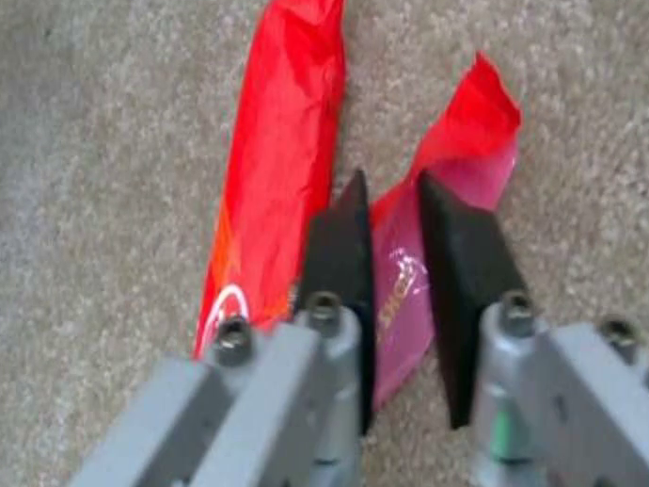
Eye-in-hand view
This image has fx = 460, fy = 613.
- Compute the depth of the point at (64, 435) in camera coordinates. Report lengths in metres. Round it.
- approx. 0.23m
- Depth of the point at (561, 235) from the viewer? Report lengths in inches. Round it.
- approx. 5in
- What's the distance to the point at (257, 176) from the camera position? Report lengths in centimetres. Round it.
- approx. 15cm
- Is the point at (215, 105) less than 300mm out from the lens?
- yes
